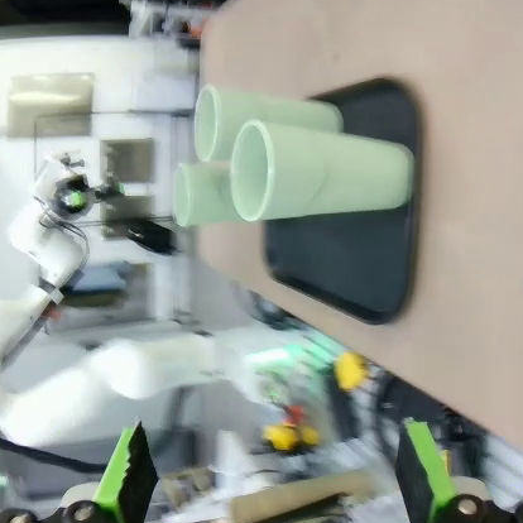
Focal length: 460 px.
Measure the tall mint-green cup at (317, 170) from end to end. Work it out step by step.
Actual span ≈ 17.3 cm
Endpoints: (230, 170), (412, 170)
Apparent span = 412 - 230 = 182 px
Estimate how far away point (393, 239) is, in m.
0.450
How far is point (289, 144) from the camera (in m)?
0.350
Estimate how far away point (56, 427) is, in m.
0.817
